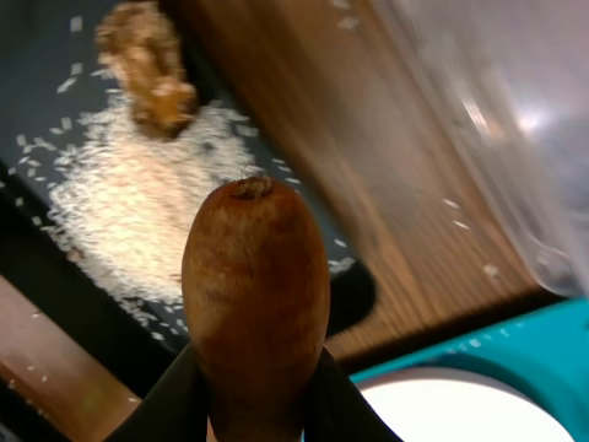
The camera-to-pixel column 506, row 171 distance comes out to 0.216 m.
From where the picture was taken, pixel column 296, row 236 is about 0.067 m away.
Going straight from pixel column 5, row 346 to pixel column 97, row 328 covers 0.128 m.
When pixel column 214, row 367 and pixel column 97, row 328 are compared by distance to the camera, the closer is pixel column 214, row 367.
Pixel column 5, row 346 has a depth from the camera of 0.314 m.
